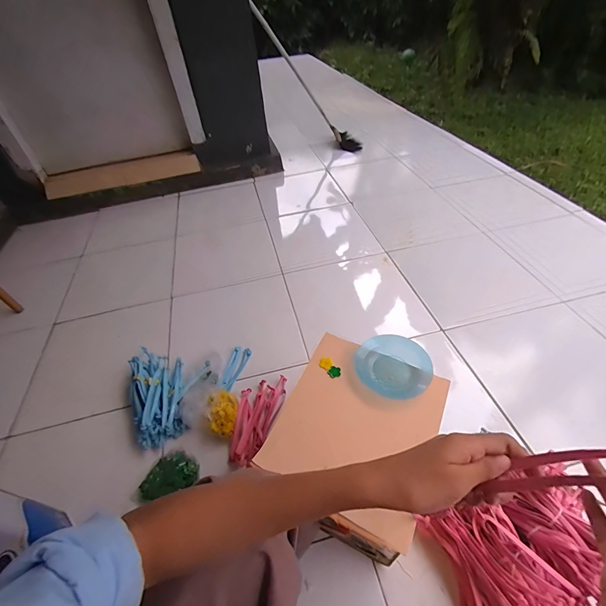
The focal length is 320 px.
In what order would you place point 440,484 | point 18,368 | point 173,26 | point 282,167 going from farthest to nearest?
1. point 282,167
2. point 173,26
3. point 18,368
4. point 440,484

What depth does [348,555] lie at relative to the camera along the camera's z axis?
591 mm

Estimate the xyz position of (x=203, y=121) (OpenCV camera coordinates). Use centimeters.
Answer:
(-44.6, -80.7, 144.5)

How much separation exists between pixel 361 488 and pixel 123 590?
177mm

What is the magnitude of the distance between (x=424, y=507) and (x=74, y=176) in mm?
1688

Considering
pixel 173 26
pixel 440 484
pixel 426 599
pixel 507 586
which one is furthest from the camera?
pixel 173 26

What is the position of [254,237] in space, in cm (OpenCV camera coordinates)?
(-23.1, -30.5, 151.8)

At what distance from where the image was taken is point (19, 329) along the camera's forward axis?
1.012 m

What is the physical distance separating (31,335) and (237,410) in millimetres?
758

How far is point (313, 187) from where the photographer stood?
1.949 meters

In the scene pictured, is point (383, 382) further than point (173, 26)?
No

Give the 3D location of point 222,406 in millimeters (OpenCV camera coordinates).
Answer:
(-183, 236, 733)

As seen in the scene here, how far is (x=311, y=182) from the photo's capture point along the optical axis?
6.248 ft

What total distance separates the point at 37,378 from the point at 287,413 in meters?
0.798

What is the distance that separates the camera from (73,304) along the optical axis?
3.417 ft

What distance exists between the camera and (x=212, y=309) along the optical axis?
1066 mm

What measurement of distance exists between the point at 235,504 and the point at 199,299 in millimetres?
897

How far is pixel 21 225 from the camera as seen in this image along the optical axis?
1.380 metres

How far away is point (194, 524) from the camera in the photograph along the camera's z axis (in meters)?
0.260

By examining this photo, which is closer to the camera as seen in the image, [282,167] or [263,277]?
[263,277]

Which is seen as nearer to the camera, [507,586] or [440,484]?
[440,484]

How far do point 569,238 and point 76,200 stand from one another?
197.1cm

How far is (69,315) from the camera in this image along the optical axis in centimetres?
100.7
